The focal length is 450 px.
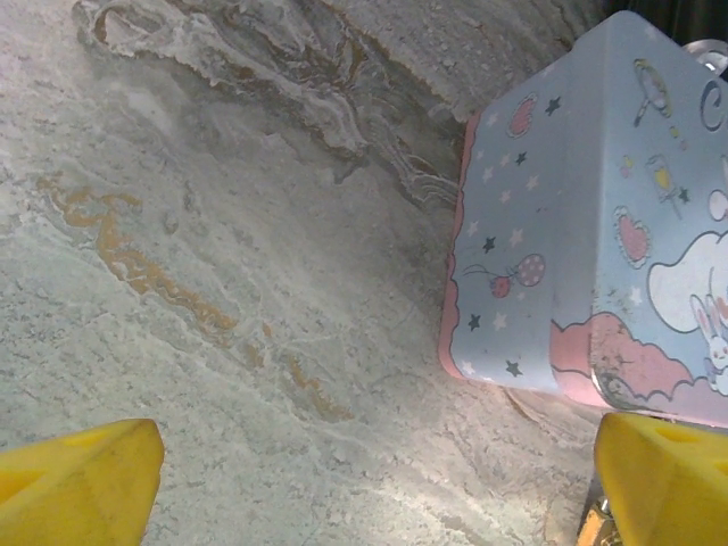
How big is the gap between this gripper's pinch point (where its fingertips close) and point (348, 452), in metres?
0.08

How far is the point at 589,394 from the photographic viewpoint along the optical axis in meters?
0.12

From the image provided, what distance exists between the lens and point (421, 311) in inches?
7.24

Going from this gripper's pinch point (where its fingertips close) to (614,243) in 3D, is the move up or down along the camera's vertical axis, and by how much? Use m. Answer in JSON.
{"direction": "up", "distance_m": 0.044}

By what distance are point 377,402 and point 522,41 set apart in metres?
0.20

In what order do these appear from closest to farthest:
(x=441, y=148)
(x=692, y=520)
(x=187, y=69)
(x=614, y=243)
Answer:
(x=692, y=520)
(x=614, y=243)
(x=187, y=69)
(x=441, y=148)

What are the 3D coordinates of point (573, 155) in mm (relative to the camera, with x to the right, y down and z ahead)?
(65, -38, 141)

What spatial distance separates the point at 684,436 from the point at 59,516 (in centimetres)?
10.1

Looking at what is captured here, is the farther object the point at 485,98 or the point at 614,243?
the point at 485,98

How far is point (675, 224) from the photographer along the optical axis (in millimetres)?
144

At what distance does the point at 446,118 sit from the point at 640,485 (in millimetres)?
165

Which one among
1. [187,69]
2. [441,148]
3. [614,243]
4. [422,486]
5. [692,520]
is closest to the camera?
[692,520]

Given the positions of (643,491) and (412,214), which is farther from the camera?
(412,214)

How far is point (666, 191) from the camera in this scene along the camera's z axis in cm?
14.4

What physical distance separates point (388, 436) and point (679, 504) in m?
0.11

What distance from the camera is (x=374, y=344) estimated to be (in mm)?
172

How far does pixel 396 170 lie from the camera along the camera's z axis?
0.19 m

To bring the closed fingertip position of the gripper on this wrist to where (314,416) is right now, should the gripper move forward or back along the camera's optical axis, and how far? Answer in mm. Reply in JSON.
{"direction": "forward", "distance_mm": 65}

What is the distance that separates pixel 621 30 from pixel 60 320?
195mm

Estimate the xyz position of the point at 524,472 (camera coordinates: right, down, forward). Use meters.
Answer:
(0.070, 0.089, 0.198)

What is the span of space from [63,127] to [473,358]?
0.508 feet

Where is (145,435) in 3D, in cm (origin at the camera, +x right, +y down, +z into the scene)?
(-4.5, 3.2, 8.8)

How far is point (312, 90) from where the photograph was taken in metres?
0.17

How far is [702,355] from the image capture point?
0.14m

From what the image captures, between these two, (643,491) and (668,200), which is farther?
(668,200)

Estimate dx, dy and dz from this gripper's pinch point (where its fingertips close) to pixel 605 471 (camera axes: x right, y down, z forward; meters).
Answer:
(0.047, 0.005, -0.003)

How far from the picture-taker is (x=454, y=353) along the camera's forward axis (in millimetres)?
175
